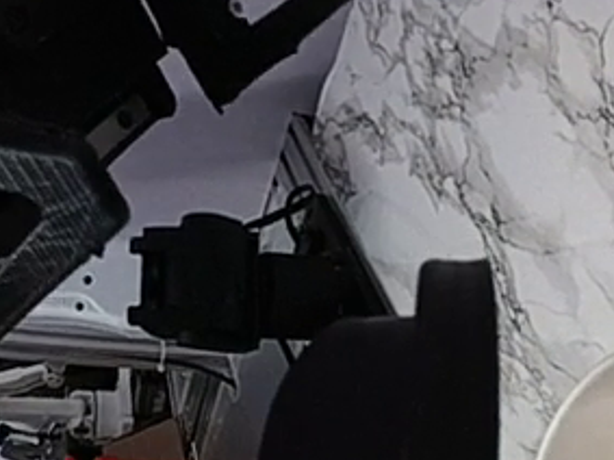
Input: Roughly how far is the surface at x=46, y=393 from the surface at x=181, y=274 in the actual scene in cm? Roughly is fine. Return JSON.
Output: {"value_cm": 106}
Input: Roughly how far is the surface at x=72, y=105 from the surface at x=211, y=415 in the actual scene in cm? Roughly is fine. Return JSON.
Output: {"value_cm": 73}
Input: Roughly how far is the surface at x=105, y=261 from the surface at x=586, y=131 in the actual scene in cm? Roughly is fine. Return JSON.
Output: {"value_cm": 31}
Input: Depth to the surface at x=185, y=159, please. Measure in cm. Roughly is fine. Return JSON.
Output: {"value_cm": 71}
